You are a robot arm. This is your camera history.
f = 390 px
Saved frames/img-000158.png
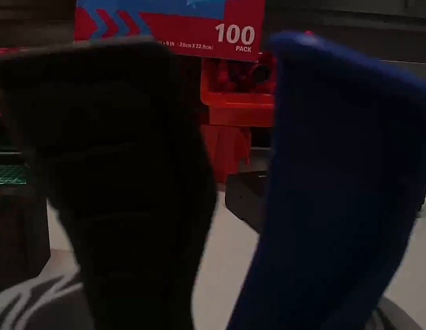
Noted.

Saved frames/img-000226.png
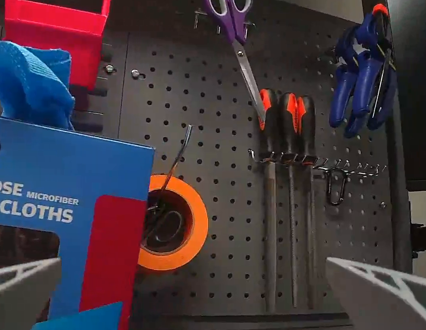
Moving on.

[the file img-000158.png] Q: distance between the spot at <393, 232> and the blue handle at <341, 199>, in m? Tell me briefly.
The distance from the spot at <393, 232> to the blue handle at <341, 199> is 0.012 metres.
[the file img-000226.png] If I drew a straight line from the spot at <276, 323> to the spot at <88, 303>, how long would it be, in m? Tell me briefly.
Taking depth into account, the spot at <276, 323> and the spot at <88, 303> are 0.343 metres apart.
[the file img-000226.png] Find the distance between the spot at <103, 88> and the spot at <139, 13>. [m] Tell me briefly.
As the crow flies, the spot at <103, 88> to the spot at <139, 13> is 0.132 metres.
